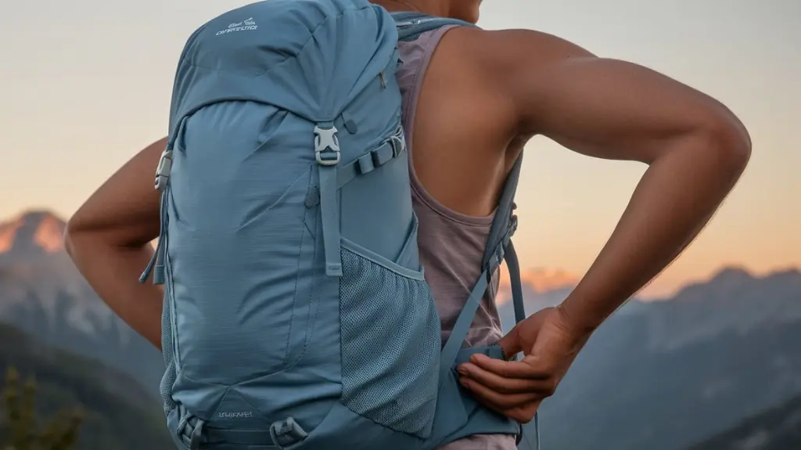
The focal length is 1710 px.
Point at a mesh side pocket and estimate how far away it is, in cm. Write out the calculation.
Location: (388, 346)
Opposite edges: (368, 260), (407, 433)
Size in the image = √((407 − 368)² + (433 − 260)²) = 177 px
Real size ≈ 16.8 cm
Distance from the camera = focal length × real size ÷ size in the image = 1710 × 16.8 ÷ 177 = 162.3 cm
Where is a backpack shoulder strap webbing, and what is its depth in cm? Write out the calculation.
Location: (490, 267)
Opposite edges: (449, 369), (522, 154)
Size in the image = √((522 − 449)² + (369 − 154)²) = 227 px
Real size ≈ 23.8 cm
Distance from the camera = focal length × real size ÷ size in the image = 1710 × 23.8 ÷ 227 = 179.3 cm
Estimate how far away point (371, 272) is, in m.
1.626
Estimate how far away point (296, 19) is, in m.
1.671
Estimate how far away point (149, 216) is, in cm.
197.2
